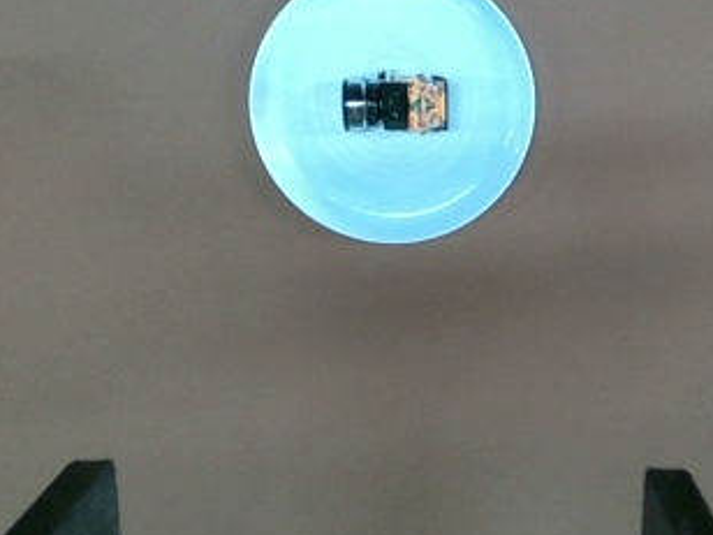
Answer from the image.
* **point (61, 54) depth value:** 59.9 cm
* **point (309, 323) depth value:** 64.5 cm
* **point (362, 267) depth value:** 62.9 cm
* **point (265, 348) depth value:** 65.4 cm
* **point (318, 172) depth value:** 60.7 cm
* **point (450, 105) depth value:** 58.2 cm
